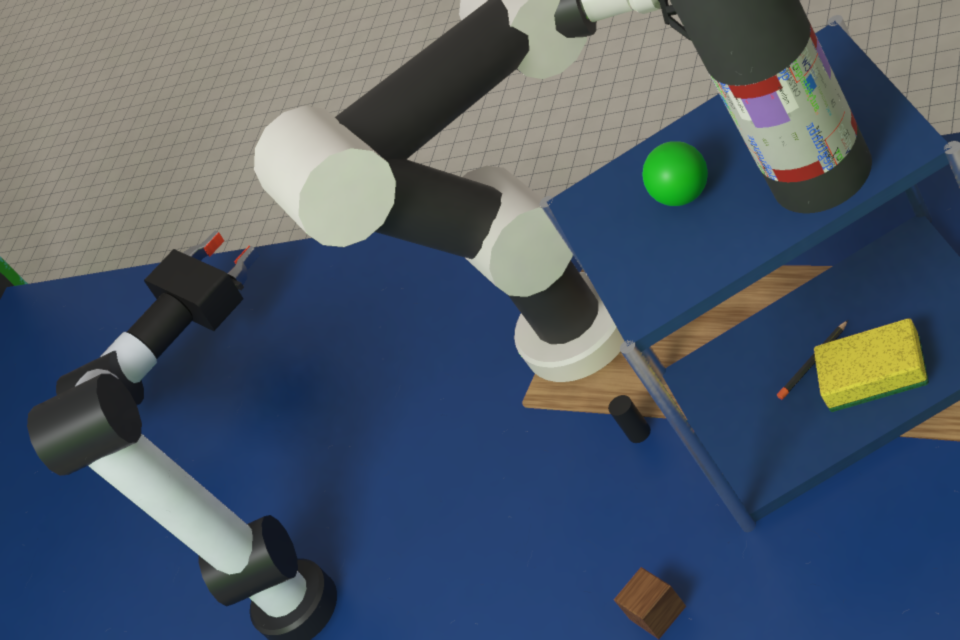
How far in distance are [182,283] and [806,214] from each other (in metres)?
0.899

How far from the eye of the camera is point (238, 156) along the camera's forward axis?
3760mm

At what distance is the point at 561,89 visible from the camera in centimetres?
336.4

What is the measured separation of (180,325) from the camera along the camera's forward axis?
207.7 cm

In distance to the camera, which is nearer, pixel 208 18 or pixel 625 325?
pixel 625 325

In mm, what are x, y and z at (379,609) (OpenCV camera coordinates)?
(-105, 301, 1793)

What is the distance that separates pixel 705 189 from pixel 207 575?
2.123 ft

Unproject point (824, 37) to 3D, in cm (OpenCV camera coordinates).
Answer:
(31.5, -25.8, 157.4)

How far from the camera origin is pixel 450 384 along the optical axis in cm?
195.4

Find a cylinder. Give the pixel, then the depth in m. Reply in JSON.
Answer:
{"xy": [629, 419], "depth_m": 1.741}

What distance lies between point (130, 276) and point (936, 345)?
3.908 feet

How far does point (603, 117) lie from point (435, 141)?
382 mm

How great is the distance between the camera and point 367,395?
6.591 feet

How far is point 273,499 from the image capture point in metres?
1.974

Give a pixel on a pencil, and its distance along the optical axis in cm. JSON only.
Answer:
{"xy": [808, 364], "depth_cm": 169.7}

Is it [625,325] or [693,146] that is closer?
[625,325]

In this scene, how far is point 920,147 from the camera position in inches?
56.38

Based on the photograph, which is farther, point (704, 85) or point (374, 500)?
point (704, 85)

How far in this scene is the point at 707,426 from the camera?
67.62 inches
